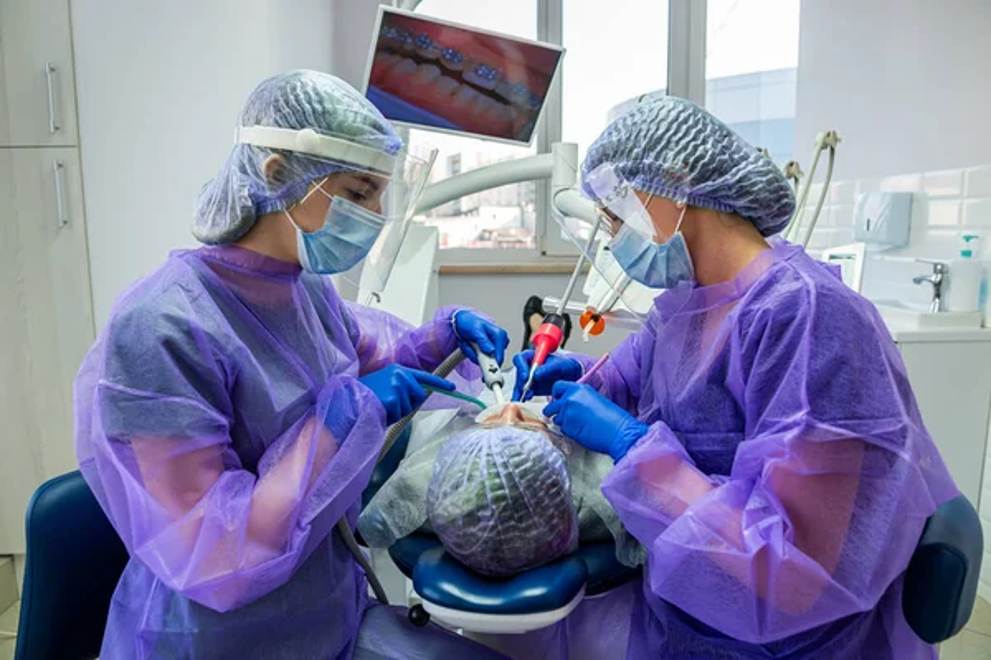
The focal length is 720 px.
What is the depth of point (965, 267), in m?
2.182
